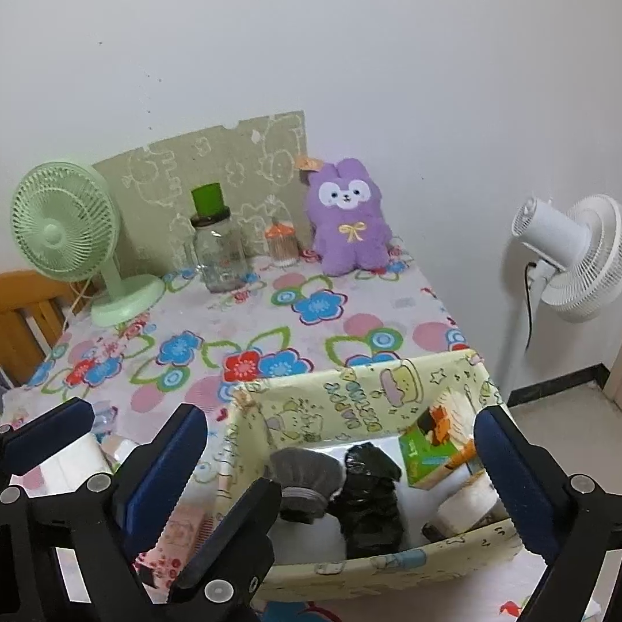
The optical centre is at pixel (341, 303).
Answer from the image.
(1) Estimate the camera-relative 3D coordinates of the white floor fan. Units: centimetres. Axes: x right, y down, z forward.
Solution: [48.2, -10.9, 59.0]
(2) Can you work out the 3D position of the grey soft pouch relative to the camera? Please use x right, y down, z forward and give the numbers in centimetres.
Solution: [-2.6, 12.4, 25.3]
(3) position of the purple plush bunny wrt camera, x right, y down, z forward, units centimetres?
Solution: [2.1, -16.0, 58.8]
